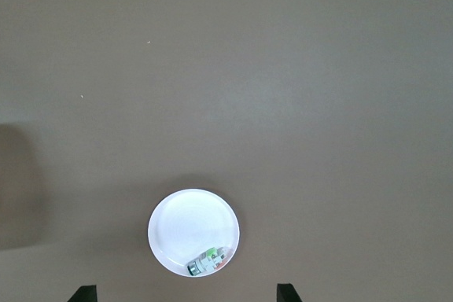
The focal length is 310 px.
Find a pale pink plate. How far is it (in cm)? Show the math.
Position in the image: (185, 225)
Edges: (161, 200), (225, 264)
Size in pixels = √((225 - 161)² + (264 - 200)²) = 91 px
Actual size ≈ 18.3 cm
Distance = focal length × actual size / size in pixels = 310 × 18.3 / 91 = 62.3 cm
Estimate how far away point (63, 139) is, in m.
0.60
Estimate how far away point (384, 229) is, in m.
0.62
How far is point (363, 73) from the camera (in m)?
0.58
